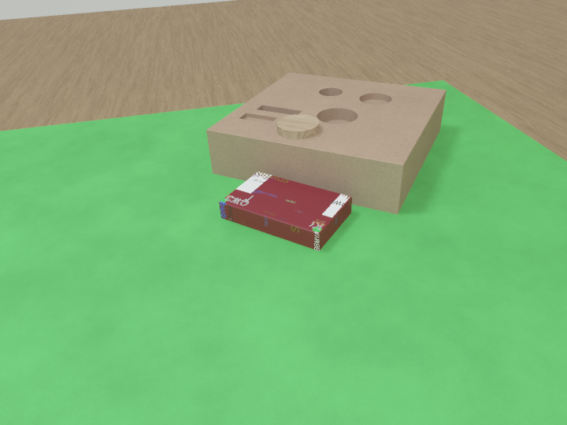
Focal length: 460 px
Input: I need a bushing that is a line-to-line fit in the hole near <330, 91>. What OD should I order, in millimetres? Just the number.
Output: 23
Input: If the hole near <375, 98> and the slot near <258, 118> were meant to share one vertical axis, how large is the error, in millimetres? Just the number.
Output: 115
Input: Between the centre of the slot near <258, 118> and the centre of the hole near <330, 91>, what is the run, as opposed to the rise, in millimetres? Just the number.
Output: 91
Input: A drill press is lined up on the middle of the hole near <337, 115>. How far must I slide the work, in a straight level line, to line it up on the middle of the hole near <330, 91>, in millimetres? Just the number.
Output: 61
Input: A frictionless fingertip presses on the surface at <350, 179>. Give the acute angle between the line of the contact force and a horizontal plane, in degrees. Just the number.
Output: 0
